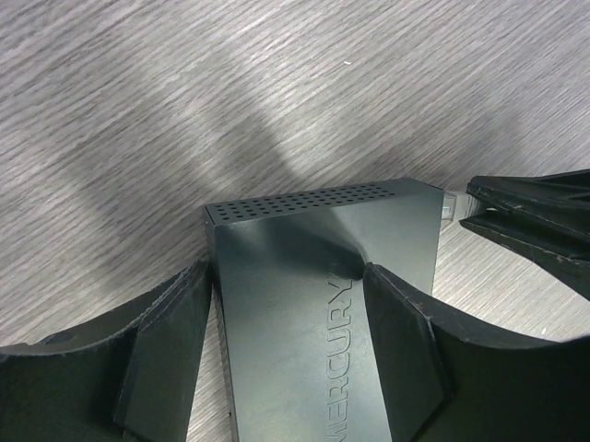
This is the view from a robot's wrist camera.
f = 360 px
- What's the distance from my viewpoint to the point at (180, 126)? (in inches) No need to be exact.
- The point at (180, 126) sits about 5 inches away.
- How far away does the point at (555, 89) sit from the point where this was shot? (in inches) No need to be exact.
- Depth: 8 inches.
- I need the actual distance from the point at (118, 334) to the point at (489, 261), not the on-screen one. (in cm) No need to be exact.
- 21 centimetres or so.
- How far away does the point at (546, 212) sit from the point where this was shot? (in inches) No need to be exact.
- Around 6 inches.
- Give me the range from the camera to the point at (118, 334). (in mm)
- Approximately 71 millimetres.
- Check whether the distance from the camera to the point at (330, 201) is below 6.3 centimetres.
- no
